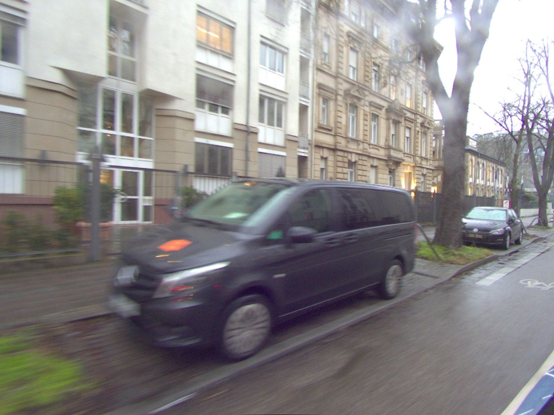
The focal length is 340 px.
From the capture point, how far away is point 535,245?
13.2 meters

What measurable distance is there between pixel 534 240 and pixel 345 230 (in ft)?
46.1

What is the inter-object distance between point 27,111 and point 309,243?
1132 cm

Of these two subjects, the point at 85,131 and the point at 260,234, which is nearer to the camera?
the point at 260,234

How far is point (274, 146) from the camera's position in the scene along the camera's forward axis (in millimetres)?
18685

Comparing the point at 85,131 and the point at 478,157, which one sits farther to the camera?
the point at 478,157

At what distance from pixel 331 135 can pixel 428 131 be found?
1564 centimetres

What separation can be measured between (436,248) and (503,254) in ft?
9.31

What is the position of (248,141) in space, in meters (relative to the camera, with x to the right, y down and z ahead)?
(-1.42, -3.18, 17.22)

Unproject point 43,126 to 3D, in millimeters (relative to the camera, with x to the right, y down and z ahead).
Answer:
(-7629, -2570, 11317)

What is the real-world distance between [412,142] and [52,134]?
2785 centimetres

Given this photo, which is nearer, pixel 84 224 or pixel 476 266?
pixel 84 224

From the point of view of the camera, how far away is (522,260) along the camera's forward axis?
9.38 metres

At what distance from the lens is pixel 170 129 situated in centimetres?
1456

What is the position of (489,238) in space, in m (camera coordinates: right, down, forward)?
(7.38, 1.02, 11.88)

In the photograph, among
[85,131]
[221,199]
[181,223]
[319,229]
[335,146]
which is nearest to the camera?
[181,223]

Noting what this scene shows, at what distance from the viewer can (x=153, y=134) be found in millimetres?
14534

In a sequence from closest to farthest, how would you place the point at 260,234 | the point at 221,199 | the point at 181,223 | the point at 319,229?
1. the point at 260,234
2. the point at 181,223
3. the point at 319,229
4. the point at 221,199

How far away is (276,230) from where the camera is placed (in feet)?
12.4

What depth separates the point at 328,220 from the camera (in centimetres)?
452

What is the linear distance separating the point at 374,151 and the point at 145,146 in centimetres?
1688

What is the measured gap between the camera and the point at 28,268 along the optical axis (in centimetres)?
622

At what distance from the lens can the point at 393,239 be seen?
5470 millimetres
